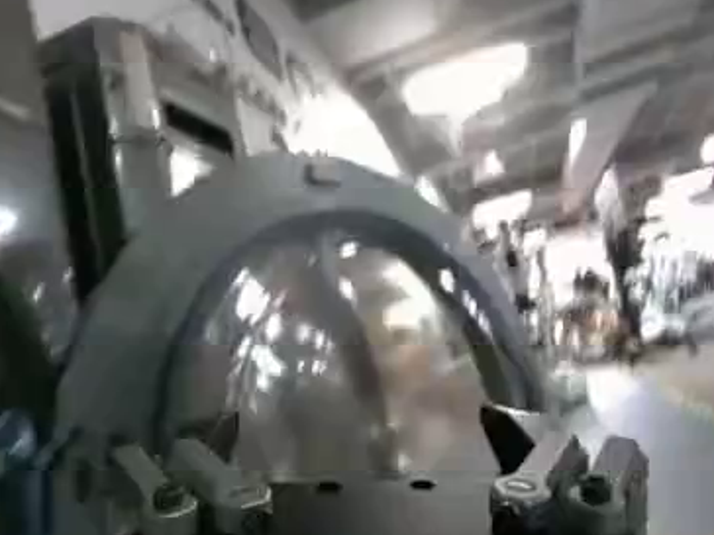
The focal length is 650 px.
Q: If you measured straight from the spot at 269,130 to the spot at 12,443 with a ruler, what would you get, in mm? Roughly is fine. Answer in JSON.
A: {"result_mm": 639}
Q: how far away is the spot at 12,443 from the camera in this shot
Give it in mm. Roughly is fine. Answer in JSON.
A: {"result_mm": 374}
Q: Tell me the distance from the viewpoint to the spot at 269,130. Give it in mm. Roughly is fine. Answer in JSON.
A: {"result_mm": 933}
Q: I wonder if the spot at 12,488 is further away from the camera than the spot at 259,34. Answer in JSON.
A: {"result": false}
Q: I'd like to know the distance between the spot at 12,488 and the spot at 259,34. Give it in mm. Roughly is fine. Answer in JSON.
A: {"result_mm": 4146}
